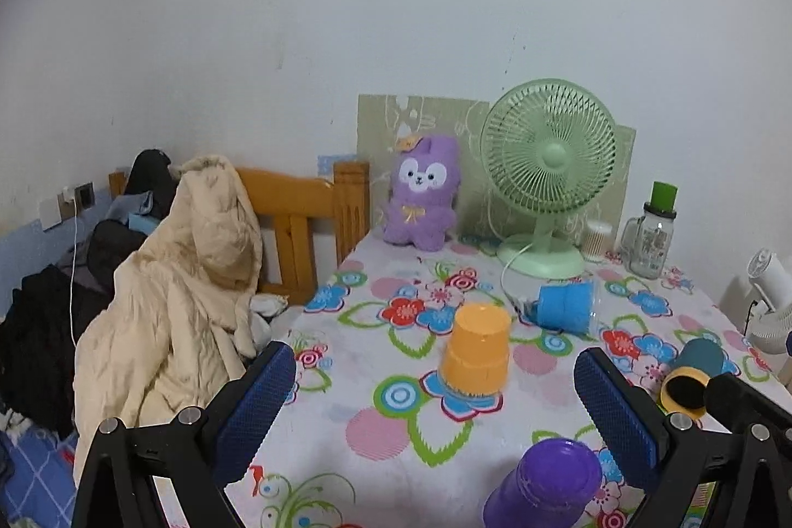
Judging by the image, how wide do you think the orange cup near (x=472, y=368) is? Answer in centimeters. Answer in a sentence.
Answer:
The estimated width of the orange cup near (x=472, y=368) is 5.9 centimeters.
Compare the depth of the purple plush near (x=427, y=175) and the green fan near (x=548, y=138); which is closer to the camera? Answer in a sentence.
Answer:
Of the purple plush near (x=427, y=175) and the green fan near (x=548, y=138), nearest the camera position is the green fan.
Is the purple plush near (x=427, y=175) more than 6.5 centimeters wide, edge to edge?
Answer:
yes
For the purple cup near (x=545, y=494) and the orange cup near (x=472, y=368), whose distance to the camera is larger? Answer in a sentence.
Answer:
Of the purple cup near (x=545, y=494) and the orange cup near (x=472, y=368), the camera is farther from the orange cup.
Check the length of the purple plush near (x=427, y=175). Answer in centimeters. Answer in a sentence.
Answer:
Lengthwise, the purple plush near (x=427, y=175) comes in at around 22.3 centimeters.
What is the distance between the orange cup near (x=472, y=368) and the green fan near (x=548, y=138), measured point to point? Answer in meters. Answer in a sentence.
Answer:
The 3D distance between the orange cup near (x=472, y=368) and the green fan near (x=548, y=138) comes to 0.329 meters.
